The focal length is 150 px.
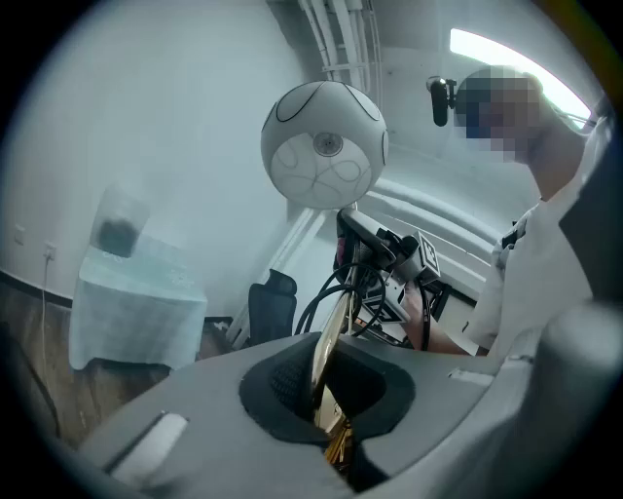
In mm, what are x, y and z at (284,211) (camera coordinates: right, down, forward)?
(-339, -469, 1701)

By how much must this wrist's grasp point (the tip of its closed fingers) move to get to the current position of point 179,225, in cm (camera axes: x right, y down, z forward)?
(-98.0, -23.3, 73.4)

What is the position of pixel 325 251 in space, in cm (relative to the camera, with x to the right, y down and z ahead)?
(13.3, 1.8, 154.4)

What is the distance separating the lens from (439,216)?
929 millimetres

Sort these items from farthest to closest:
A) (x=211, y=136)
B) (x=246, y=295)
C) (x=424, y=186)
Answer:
(x=246, y=295) > (x=424, y=186) > (x=211, y=136)

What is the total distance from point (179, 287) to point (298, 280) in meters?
1.088

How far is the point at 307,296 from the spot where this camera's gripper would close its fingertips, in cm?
142.4

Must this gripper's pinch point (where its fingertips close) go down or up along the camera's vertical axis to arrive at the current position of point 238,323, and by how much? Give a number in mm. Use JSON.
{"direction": "down", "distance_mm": 708}

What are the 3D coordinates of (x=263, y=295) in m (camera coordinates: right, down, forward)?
(-0.347, 0.318, 0.968)

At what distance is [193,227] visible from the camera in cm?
94.0

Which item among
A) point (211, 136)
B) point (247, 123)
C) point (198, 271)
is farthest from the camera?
point (198, 271)

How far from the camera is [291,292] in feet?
3.903

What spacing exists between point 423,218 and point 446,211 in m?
0.199

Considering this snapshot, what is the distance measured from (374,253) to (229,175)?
4.108 ft

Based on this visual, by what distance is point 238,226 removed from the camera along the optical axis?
128.8 cm

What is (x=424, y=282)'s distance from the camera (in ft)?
0.651

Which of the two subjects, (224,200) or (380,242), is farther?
(224,200)

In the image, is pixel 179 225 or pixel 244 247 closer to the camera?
pixel 179 225

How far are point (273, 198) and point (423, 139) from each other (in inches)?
79.68

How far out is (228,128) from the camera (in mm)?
795

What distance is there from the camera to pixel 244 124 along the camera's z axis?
2.857 ft

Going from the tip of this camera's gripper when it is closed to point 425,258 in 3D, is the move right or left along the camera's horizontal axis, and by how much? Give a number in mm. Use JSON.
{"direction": "right", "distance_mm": 152}

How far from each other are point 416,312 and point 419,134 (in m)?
2.294

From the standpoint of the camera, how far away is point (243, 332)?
50.72 inches

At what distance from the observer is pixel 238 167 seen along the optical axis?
3.356 feet

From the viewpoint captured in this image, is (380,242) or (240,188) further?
(240,188)

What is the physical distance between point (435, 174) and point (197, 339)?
8.693 feet
